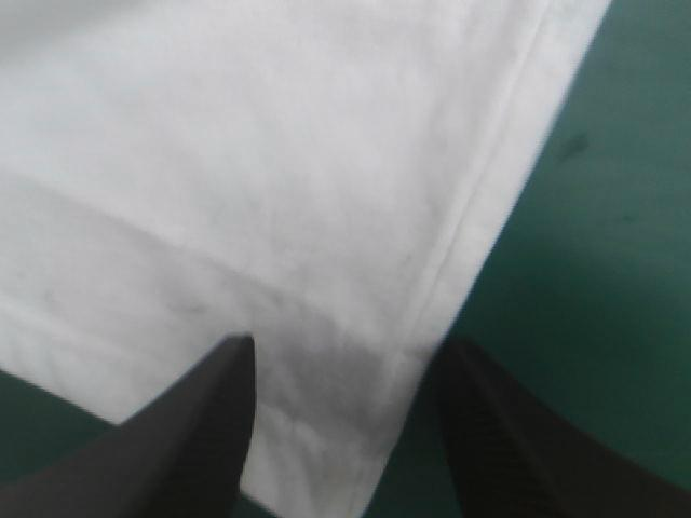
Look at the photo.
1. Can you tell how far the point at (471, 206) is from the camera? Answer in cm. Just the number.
10.7
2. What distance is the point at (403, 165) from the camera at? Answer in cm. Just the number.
10.9
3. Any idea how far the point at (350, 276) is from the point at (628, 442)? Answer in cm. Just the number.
7.0
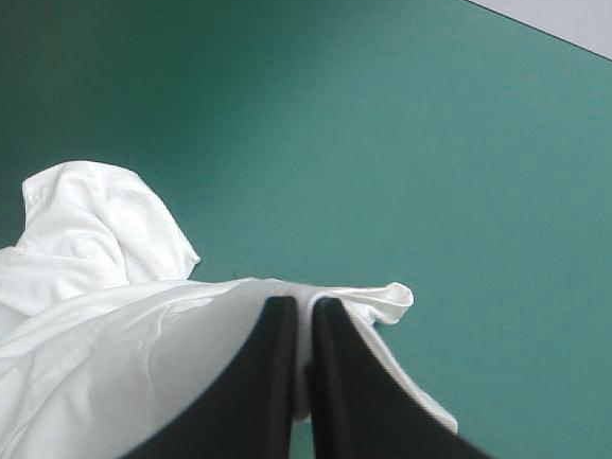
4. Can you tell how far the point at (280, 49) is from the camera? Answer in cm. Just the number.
50.3
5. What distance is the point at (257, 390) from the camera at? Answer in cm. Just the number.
8.1
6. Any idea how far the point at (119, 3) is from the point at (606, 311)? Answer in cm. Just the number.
52.5
